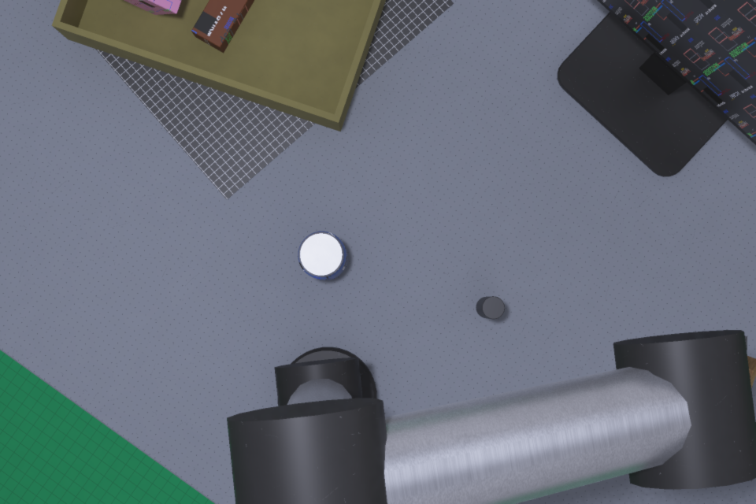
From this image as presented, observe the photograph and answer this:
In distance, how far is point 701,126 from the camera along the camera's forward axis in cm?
146.8

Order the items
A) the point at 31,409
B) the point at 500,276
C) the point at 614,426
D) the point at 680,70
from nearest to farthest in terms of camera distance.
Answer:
1. the point at 614,426
2. the point at 680,70
3. the point at 500,276
4. the point at 31,409

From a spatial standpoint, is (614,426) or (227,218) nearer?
(614,426)

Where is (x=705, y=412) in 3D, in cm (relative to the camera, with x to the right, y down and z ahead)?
(24.3, 11.9, 79.3)

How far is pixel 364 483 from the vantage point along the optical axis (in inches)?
25.70

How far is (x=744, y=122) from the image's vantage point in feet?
4.32

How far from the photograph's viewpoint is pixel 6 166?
1.48 m

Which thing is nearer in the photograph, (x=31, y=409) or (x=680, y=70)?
(x=680, y=70)

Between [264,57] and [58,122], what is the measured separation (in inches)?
11.73

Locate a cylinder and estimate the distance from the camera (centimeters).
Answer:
(490,307), 137.9 centimeters

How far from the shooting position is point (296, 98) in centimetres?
147.8

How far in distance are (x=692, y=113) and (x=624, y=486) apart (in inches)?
20.40

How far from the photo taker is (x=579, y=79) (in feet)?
4.83

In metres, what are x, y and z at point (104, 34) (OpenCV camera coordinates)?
(-0.379, -0.302, 1.482)

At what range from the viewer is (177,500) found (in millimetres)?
2203

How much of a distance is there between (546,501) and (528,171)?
17.77 inches

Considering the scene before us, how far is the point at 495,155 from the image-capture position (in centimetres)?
147.7

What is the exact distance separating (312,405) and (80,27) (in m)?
0.95
